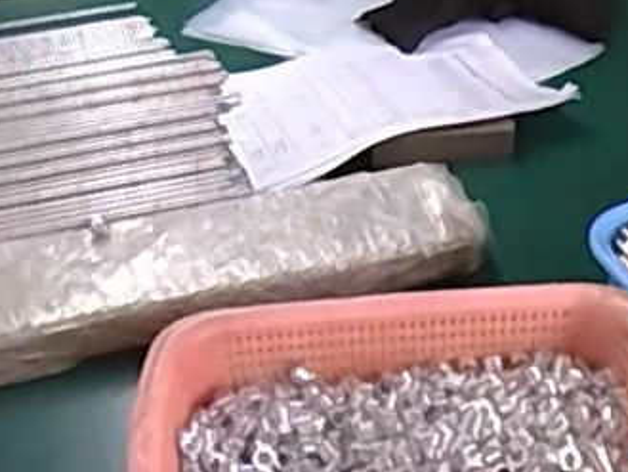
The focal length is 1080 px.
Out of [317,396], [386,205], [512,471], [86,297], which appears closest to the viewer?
[512,471]

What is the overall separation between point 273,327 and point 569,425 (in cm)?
17.3

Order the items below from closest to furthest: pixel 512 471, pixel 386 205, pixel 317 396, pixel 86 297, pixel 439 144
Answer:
pixel 512 471
pixel 317 396
pixel 86 297
pixel 386 205
pixel 439 144

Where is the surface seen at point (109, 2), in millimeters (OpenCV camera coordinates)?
(-218, -248, 1141)

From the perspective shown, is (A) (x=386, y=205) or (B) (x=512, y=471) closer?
(B) (x=512, y=471)

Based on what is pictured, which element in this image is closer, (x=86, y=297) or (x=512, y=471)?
(x=512, y=471)

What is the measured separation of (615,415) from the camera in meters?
0.609

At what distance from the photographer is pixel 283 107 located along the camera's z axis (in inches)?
37.51

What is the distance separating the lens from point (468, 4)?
41.88 inches

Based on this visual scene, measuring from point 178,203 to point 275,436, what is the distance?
243mm

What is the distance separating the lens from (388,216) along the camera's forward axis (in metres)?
0.762

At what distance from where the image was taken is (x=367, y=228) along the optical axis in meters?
0.752

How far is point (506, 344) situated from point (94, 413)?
9.78 inches

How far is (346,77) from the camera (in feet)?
3.239

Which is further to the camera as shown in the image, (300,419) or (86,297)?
(86,297)

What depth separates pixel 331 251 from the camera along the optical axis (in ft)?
2.396

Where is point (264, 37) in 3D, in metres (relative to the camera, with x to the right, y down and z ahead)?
(-0.049, -0.197, 1.064)

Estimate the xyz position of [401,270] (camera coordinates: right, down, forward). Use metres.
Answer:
(0.059, 0.023, 0.732)

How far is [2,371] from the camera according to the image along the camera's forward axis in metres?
0.676

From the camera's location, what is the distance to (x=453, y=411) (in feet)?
1.890

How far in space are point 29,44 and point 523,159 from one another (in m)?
0.507

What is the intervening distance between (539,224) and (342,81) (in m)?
0.226

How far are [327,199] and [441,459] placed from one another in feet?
0.912
